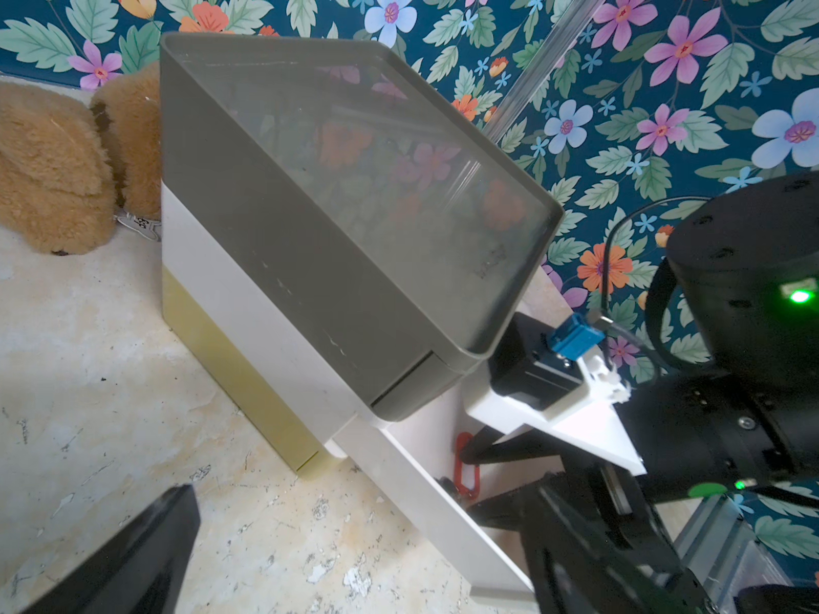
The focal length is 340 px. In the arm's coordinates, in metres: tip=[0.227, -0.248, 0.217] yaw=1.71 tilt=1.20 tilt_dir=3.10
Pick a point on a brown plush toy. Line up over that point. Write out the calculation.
Brown plush toy: at (43, 160)
Spot straight below the gripper: (238, 567)
Gap right in the picture: about -0.192 m
Gap up in the picture: about 0.196 m
Picture right, in the arm's axes = (cos(yaw), sin(yaw)) = (cos(1.71), sin(1.71)) = (-0.139, 0.990)
Picture up, in the arm's axes = (-sin(yaw), cos(yaw)) = (-0.990, -0.139)
Move = gap right * picture right + gap up * picture up = -0.192 * (-0.139, 0.990) + 0.196 * (-0.990, -0.139) = (-0.167, -0.217) m
Target = tip + move = (0.227, -0.248) + (-0.167, -0.217) = (0.060, -0.465) m
Length of the move = sqrt((-0.167)^2 + (-0.217)^2) = 0.274 m
Lined up before moving (within 0.02 m)? 0.274 >= 0.02, so no
